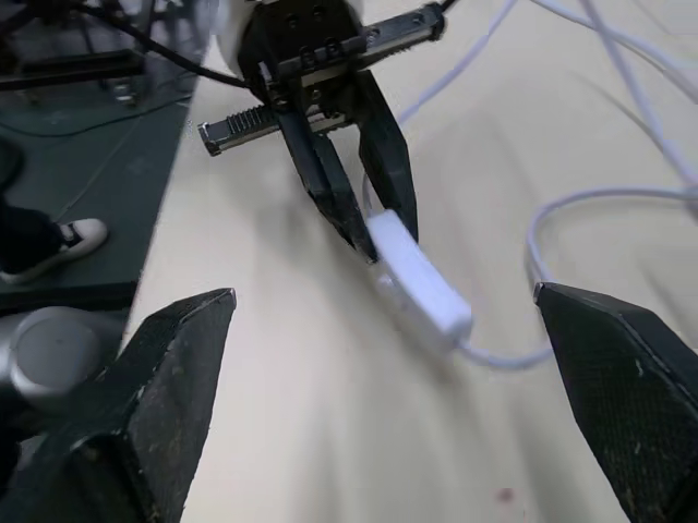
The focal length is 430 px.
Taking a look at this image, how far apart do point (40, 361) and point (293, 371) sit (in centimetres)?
27.0

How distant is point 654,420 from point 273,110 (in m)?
0.167

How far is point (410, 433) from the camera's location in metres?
0.180

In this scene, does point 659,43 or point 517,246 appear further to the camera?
point 659,43

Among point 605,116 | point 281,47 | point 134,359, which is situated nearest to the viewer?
point 134,359

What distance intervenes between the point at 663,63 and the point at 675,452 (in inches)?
15.01

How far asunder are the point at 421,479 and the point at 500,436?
0.038 m

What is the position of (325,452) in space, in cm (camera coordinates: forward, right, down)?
(17.7, -0.7, 7.9)

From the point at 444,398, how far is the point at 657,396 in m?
0.132

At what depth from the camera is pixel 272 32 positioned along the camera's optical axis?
6.20 inches

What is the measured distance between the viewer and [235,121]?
0.187 m

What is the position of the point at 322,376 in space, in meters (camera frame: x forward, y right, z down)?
(0.195, -0.010, 0.052)

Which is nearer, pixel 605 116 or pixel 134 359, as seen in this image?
pixel 134 359

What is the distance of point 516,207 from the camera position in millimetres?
250

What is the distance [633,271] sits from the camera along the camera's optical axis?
8.81 inches

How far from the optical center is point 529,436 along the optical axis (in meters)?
0.178

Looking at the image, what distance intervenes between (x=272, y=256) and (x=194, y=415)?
6.45 inches

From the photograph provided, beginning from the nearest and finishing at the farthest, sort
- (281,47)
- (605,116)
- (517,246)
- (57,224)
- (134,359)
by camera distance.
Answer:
(134,359) → (281,47) → (517,246) → (605,116) → (57,224)

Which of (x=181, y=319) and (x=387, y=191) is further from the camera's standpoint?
(x=387, y=191)

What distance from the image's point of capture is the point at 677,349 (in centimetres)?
6.6

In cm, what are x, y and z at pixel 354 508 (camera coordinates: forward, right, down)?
(16.5, 0.4, 9.5)

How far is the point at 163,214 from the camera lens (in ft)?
0.851

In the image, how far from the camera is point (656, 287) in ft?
0.717
